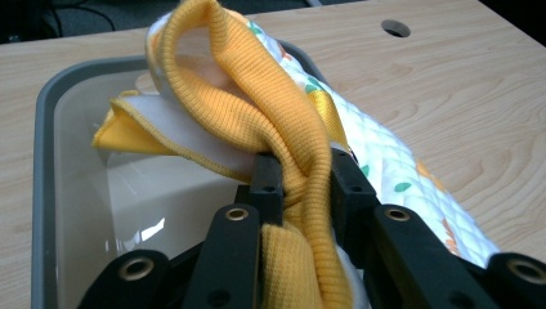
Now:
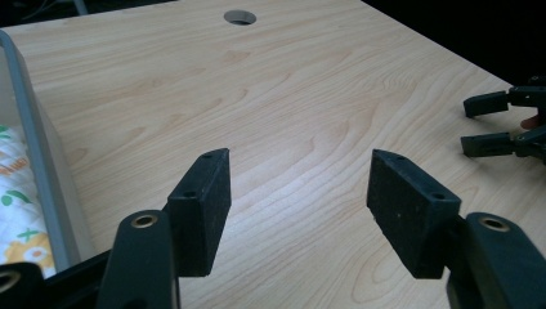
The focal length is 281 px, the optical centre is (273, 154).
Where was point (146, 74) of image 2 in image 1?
[332, 77]
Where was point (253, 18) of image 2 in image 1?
[407, 31]
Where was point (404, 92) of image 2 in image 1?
out of view
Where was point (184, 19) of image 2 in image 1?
[349, 25]
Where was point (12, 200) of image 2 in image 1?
hidden
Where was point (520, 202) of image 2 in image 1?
out of view
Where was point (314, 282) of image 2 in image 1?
hidden
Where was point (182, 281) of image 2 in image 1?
hidden
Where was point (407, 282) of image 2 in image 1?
out of view
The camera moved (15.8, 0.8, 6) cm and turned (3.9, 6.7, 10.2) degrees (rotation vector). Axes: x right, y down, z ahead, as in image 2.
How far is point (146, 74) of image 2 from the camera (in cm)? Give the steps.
Same point in image 1: (332, 77)
Lens distortion: small
Without the rotation = (332, 77) rotated by (-3.9, -6.7, -10.2) degrees = (285, 92)
Shift in x = 285 - 146 = 139 px
Pixels from centre = 285 - 273 = 12 px
Depth = (focal length * move right - pixels from centre * move ahead) / shift = (281 * 15.8 - 12 * 6) / 139 = (4439.8 - 72) / 139 = 4367.8 / 139 = 31.4 cm
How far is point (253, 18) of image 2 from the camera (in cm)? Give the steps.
Same point in image 1: (407, 31)
Lens distortion: small
Without the rotation = (407, 31) rotated by (-3.9, -6.7, -10.2) degrees = (346, 40)
Shift in x = 346 - 253 = 93 px
Pixels from centre = 346 - 273 = 73 px
Depth = (focal length * move right - pixels from centre * move ahead) / shift = (281 * 15.8 - 73 * 6) / 93 = (4439.8 - 438) / 93 = 4001.8 / 93 = 43.0 cm
